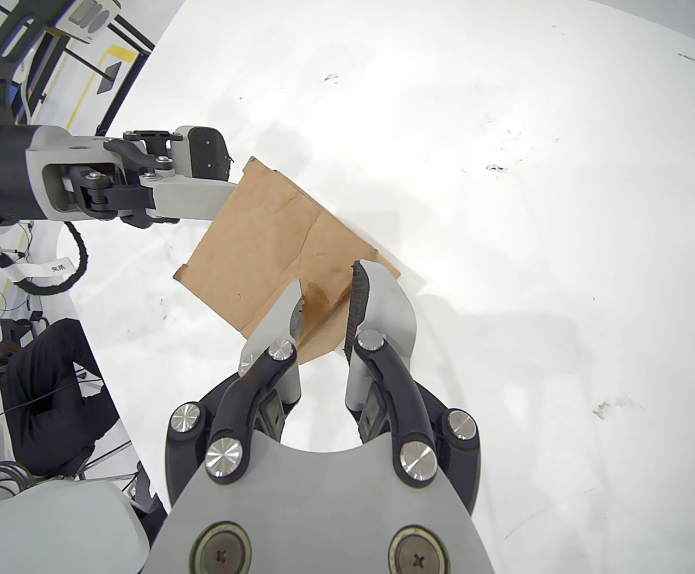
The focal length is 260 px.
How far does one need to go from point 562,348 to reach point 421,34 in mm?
262

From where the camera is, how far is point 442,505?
5.0 cm

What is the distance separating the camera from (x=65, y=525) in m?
0.289

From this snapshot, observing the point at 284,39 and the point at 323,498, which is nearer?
the point at 323,498

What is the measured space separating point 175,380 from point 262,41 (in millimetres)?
397

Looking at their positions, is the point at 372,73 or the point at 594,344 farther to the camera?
the point at 372,73

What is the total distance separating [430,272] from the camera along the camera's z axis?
18.1 centimetres

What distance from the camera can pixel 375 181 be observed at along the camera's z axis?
0.208m

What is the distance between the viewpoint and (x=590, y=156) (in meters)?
0.146

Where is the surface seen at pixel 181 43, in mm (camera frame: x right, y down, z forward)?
(-223, -359, 372)

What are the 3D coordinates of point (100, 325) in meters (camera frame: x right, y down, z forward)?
(-0.327, 0.064, 0.368)

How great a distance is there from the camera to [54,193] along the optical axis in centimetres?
13.4

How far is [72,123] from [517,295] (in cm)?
319.9

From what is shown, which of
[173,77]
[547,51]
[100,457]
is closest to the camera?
[547,51]

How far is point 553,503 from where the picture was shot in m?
0.132

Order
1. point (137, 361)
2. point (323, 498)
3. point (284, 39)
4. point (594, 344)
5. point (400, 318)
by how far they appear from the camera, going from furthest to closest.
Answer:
1. point (137, 361)
2. point (284, 39)
3. point (594, 344)
4. point (400, 318)
5. point (323, 498)

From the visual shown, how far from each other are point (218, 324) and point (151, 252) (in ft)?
0.504

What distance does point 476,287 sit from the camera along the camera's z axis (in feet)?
0.547

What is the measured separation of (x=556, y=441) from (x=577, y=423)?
0.016 meters

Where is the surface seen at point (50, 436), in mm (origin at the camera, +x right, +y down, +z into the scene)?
(-802, 451, 702)

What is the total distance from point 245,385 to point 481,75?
25.2 centimetres

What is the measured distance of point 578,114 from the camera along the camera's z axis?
0.151m
